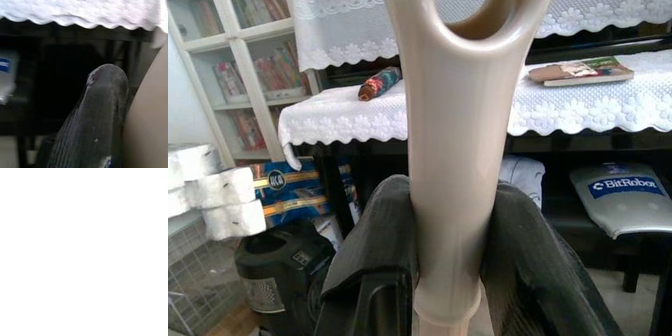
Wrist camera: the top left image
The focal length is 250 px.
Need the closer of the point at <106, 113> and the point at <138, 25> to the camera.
point at <106, 113>
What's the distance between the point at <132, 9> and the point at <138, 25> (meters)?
0.047
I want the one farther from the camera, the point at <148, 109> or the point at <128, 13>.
point at <128, 13>
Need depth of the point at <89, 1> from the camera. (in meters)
0.620
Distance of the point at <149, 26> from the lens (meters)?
0.651
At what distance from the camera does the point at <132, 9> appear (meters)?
0.639
